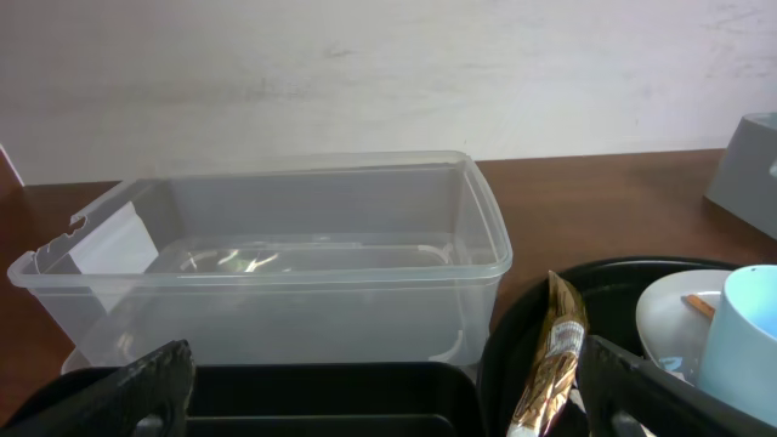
### If the brown-and-gold wrapper at (565, 325) drifted to the right in the image, would it gain clearance from the blue cup at (737, 372)?
no

### If the brown-and-gold wrapper at (565, 325) started tipping sideways toward the blue cup at (737, 372), which side of the brown-and-gold wrapper at (565, 325), right or left as the camera sees it, would need a brace?
right

